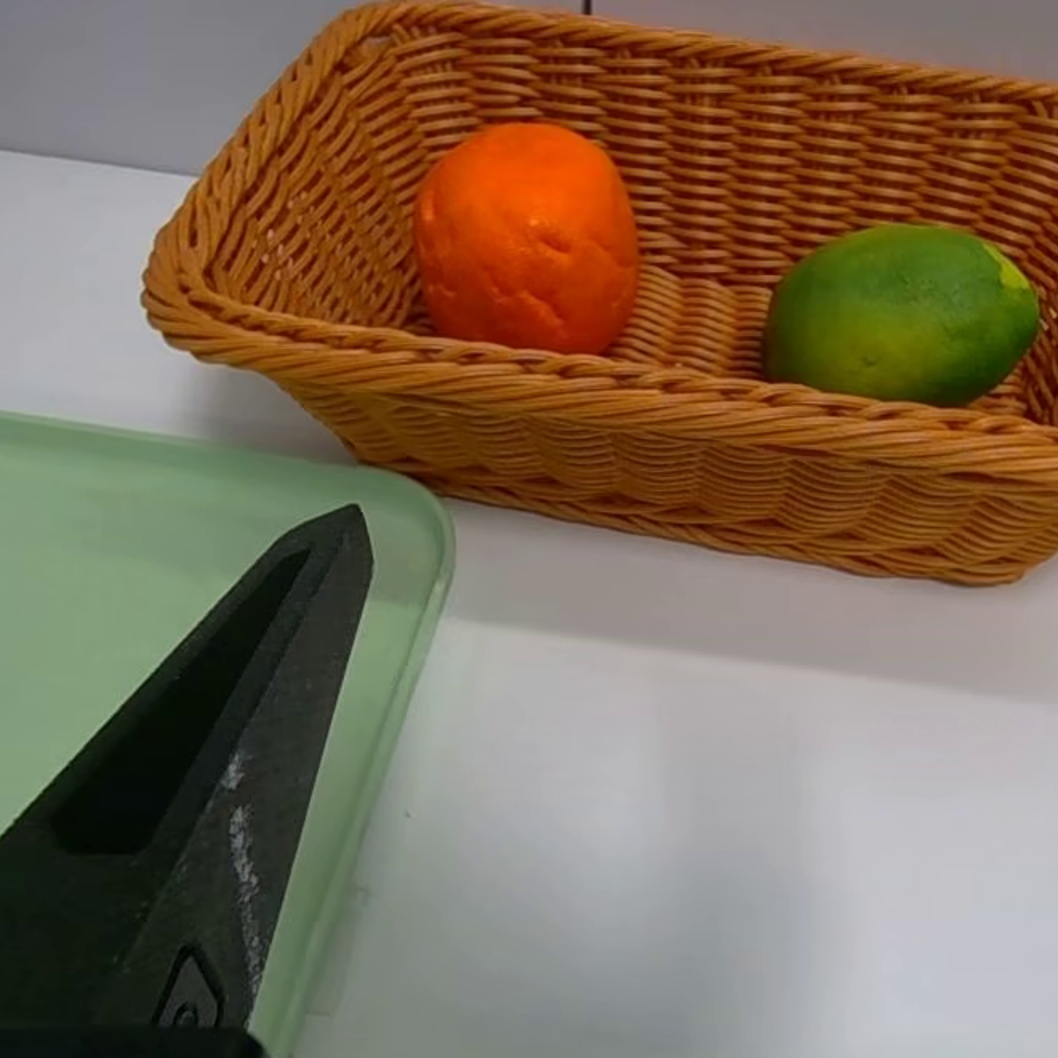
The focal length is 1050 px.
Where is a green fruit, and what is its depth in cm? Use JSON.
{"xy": [901, 322], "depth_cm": 31.2}
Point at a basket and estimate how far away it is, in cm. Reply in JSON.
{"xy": [781, 146], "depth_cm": 38.2}
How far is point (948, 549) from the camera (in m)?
0.32
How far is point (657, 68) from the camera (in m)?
0.37
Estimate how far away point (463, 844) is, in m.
0.27
